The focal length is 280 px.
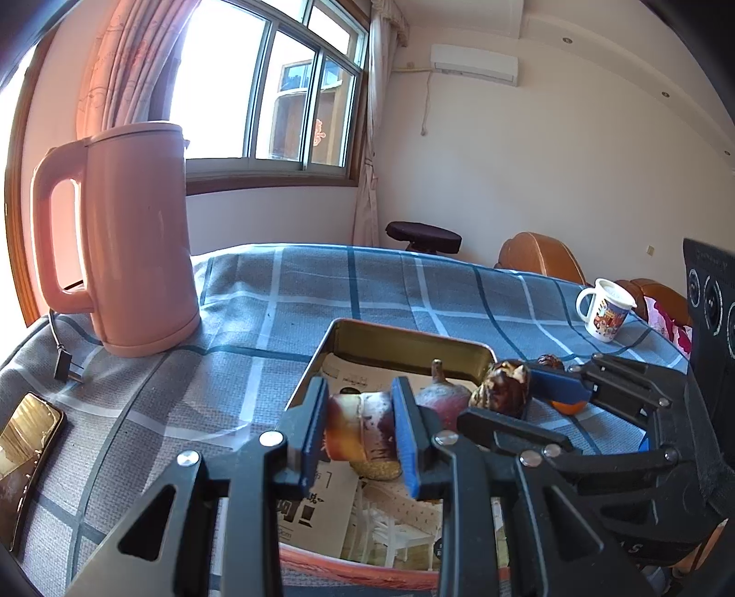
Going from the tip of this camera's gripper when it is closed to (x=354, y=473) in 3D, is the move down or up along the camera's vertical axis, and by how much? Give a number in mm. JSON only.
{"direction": "down", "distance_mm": 70}

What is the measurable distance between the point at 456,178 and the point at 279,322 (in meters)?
2.407

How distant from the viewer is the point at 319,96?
1444mm

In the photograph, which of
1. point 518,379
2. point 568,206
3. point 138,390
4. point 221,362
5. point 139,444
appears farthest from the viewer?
point 568,206

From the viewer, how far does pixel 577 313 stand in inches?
17.41

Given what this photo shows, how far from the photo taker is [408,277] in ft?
1.324

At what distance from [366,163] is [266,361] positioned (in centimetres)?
232.9

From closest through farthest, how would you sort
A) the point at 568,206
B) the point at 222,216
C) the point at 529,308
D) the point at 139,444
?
the point at 139,444
the point at 529,308
the point at 222,216
the point at 568,206

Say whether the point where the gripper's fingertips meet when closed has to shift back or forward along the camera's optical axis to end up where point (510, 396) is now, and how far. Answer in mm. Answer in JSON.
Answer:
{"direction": "back", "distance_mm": 22}

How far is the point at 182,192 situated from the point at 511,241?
201.6cm

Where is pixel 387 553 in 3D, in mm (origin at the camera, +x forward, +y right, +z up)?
(113, 15, -133)

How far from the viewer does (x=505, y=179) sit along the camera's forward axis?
1.992 meters

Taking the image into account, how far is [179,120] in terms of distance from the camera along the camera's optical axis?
752 mm

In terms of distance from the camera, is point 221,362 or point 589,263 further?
point 589,263

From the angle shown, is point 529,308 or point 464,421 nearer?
point 464,421

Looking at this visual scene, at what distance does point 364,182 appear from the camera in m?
2.223

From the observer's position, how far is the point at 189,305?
27.3cm

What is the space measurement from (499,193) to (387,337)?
241.8 centimetres

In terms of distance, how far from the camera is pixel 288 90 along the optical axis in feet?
4.061

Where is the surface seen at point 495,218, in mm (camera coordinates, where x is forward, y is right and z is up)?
(2167, 1203, 842)

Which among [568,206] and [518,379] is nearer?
[518,379]

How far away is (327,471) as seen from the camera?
161 millimetres

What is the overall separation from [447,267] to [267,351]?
302 mm

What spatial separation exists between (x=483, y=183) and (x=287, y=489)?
2.593 metres

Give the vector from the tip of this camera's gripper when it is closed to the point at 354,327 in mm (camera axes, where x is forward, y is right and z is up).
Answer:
(126, -4, 23)

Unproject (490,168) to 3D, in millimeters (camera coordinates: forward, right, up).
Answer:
(2011, 1138, 1264)

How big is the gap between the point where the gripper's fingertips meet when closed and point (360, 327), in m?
0.127
